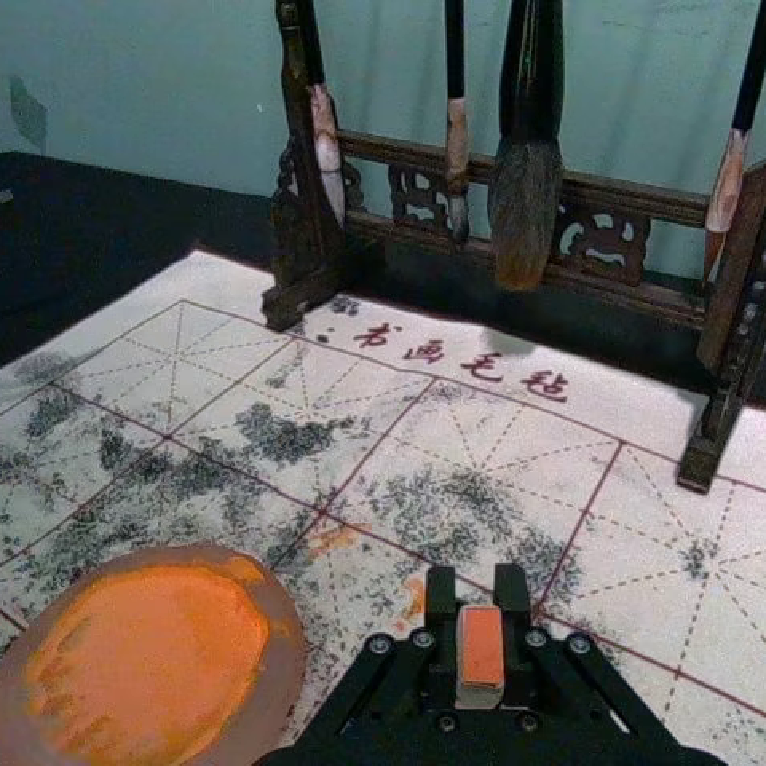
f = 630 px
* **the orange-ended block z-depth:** 0.140 m.
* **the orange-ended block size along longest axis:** 0.017 m.
